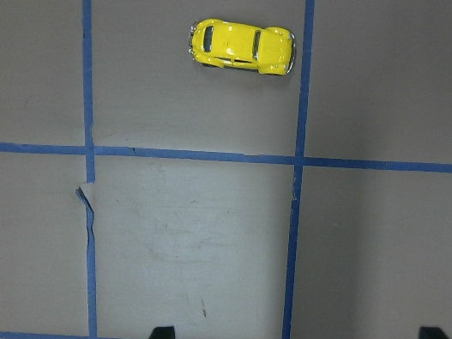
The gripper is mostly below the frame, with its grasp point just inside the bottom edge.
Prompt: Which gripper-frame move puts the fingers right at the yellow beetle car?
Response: Left: 0.055 m, then up: 0.184 m, then forward: 0.267 m

